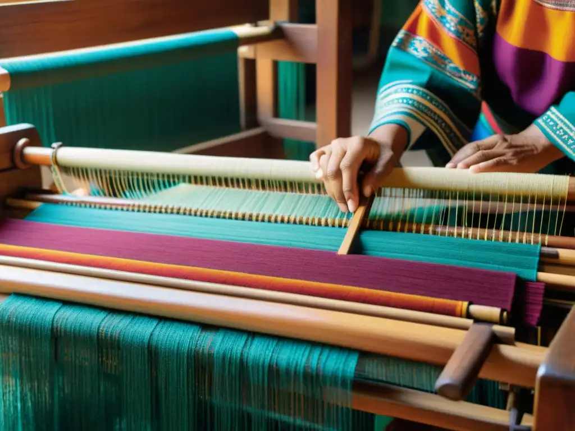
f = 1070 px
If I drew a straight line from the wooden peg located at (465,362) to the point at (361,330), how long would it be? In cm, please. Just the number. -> 19
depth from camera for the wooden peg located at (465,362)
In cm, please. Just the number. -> 149
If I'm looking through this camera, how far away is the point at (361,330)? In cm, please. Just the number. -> 161
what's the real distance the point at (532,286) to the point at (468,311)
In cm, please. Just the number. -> 14
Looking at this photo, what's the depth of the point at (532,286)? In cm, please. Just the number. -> 172
